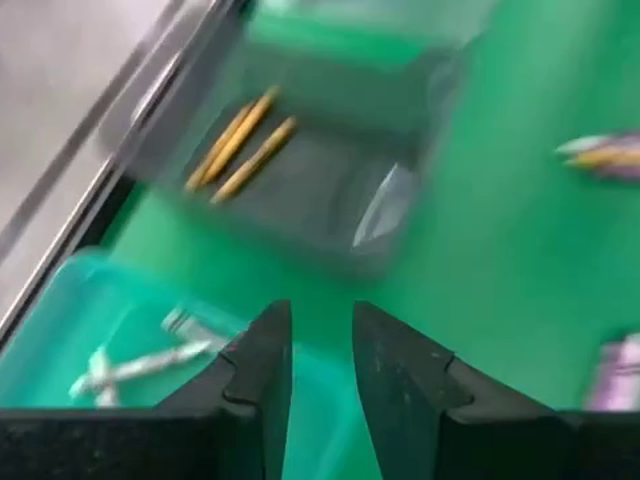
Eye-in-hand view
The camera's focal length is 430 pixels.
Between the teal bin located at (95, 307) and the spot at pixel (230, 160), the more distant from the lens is the spot at pixel (230, 160).
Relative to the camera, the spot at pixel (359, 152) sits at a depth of 32cm.
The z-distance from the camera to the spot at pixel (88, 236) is 32cm.
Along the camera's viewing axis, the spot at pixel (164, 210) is 33cm out.
